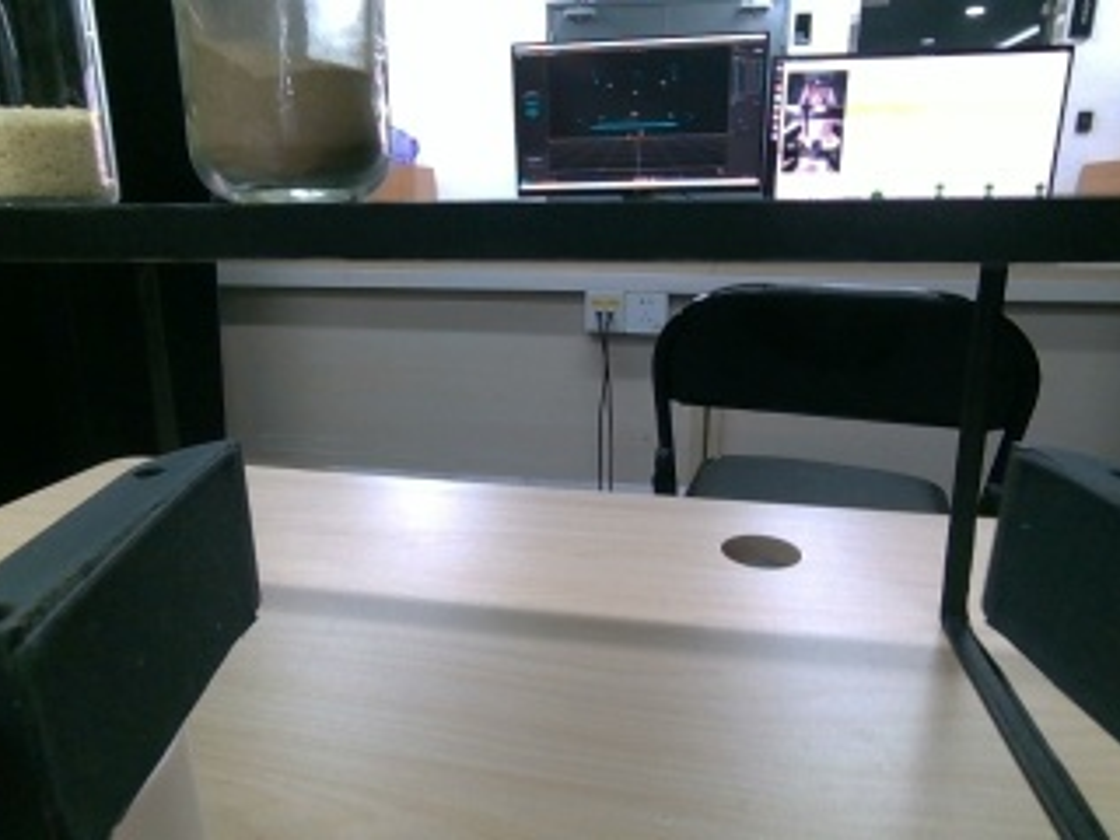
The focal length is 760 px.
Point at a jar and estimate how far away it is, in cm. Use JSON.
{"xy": [278, 57], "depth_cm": 20.2}
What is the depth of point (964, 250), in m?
0.178
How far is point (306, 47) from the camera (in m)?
0.203
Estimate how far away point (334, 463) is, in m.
1.794
